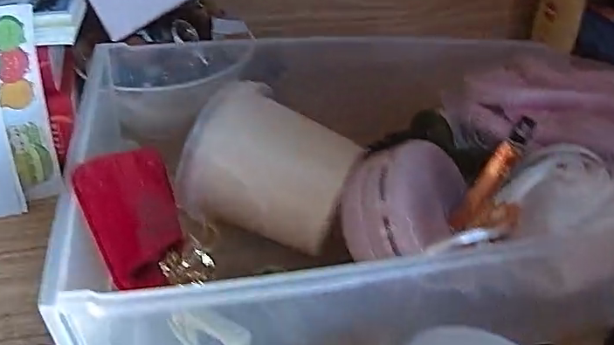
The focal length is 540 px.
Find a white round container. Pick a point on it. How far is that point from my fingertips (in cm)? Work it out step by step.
Where the fingertips would meet: at (295, 341), depth ~ 13.1 cm
White round container: at (264, 168), depth ~ 21.4 cm
Ahead = object depth - fingertip depth = 21.4 - 13.1 = 8.3 cm
Right of the fingertips ~ -1.2 cm
Down from the fingertips ~ -4.8 cm
Straight-line distance = sqrt(ahead**2 + right**2 + down**2) = sqrt(8.3**2 + (-1.2)**2 + (-4.8)**2) = 9.7 cm
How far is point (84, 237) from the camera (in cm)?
15.5
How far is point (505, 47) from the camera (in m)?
0.29
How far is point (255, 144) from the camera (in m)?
0.21
